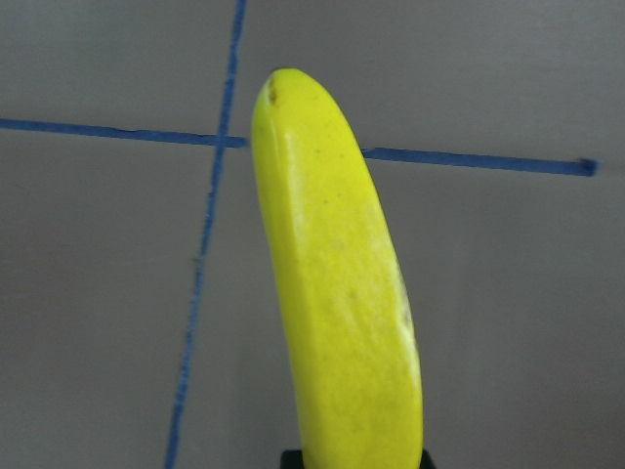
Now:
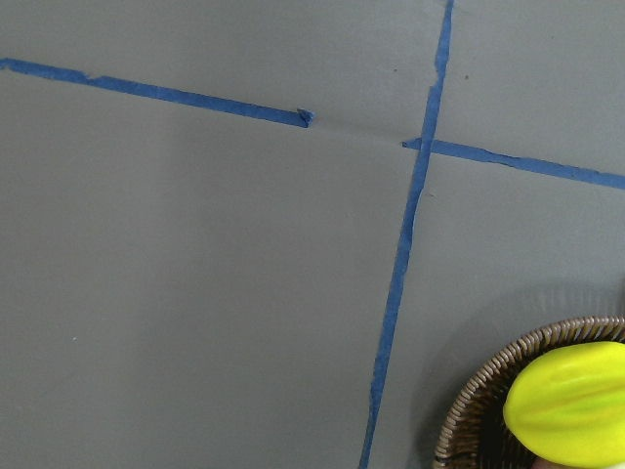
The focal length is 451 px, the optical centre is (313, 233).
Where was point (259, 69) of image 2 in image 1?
[531, 124]
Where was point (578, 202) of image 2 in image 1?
out of view
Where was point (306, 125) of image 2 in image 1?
[590, 174]
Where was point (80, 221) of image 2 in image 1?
hidden
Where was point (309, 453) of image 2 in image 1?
out of view
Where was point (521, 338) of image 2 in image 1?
out of view
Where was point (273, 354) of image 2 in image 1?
[583, 416]
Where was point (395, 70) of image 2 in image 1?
out of view
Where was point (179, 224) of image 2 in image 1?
[464, 282]
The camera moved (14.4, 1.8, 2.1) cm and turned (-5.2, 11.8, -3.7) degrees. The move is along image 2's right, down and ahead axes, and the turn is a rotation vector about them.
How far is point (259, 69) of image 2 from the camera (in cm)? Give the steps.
Match in image 1: (531, 124)
Lens distortion: small
With the camera's turn undone = (531, 124) rotated by (5.2, -11.8, 3.7) degrees = (436, 100)
Parallax in x = 436 - 259 = 177 px
Pixels from centre = 436 - 313 = 123 px
Depth = (focal length * move right - pixels from centre * move ahead) / parallax = (451 * 14.4 - 123 * 2.1) / 177 = (6494.4 - 258.3) / 177 = 6236.1 / 177 = 35.2 cm
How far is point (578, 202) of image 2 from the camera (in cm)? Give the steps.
Match in image 1: out of view, so can't triangulate
Estimated depth ~ 34.4 cm
